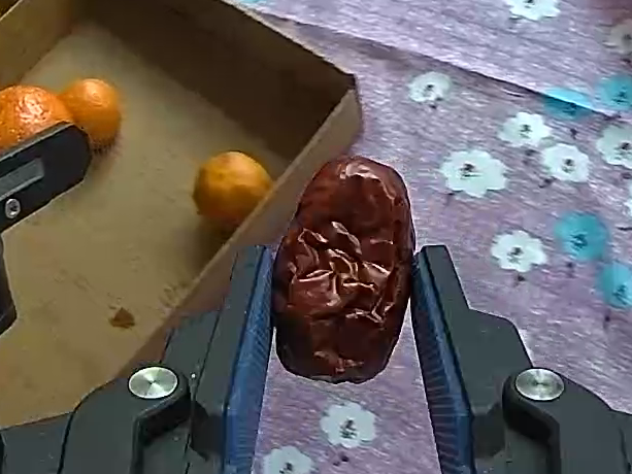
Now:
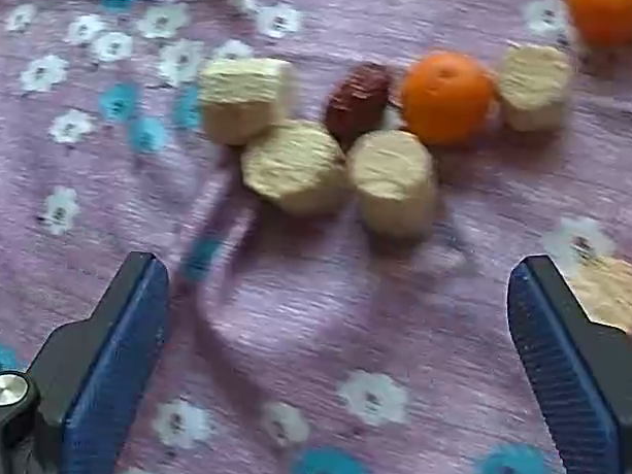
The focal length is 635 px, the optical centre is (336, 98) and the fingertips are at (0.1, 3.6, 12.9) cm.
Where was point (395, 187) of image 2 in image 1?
out of view
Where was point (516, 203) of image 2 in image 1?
out of view
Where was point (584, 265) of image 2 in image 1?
out of view
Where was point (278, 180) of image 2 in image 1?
out of view
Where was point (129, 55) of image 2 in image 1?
[587, 179]
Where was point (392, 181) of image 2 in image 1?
out of view
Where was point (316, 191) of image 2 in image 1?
out of view
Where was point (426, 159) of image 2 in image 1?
out of view
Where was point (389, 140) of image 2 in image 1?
out of view
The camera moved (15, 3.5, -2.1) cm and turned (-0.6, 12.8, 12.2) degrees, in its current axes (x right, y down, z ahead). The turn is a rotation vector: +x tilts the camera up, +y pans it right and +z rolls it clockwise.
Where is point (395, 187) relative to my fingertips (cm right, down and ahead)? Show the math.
Match in image 1: out of view, so can't triangulate
Depth ≈ 19.7 cm
Right of the camera = (x - centre x) · depth / focal length = (395 - 336) · 19.7 / 635 = 1.8 cm
Down from the camera = (y - centre y) · depth / focal length = (187 - 98) · 19.7 / 635 = 2.8 cm
From the fingertips = (right, down, depth) - fingertips = (1.8, 2.8, 19.7) - (0.1, 3.6, 12.9) = (1.7, -0.8, 6.8) cm
Between the fingers? no
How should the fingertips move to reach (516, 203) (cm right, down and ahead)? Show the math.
Match in image 1: out of view, so can't triangulate
Depth ≈ 21.5 cm
Right of the camera ≈ 6.3 cm
Down from the camera ≈ 3.7 cm
From the fingertips = (right, down, depth) - fingertips = (6.3, 3.7, 21.5) - (0.1, 3.6, 12.9) = (6.2, 0.1, 8.6) cm
Between the fingers? no
